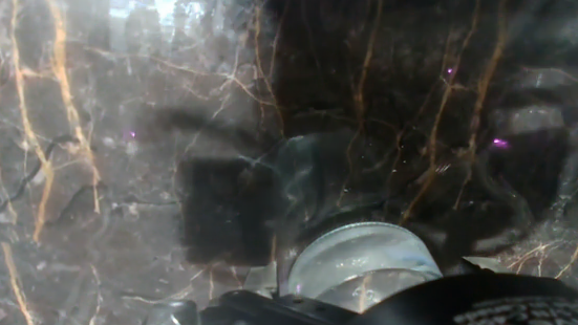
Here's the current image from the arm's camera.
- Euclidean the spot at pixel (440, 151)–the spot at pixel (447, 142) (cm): 0.5
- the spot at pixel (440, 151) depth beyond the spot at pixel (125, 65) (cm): 3.5
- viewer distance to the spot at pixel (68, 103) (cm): 15.9
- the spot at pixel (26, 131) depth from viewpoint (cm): 16.2
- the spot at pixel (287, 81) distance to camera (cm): 16.6
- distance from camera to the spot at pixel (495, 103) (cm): 18.2
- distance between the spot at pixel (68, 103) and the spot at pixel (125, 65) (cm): 2.4
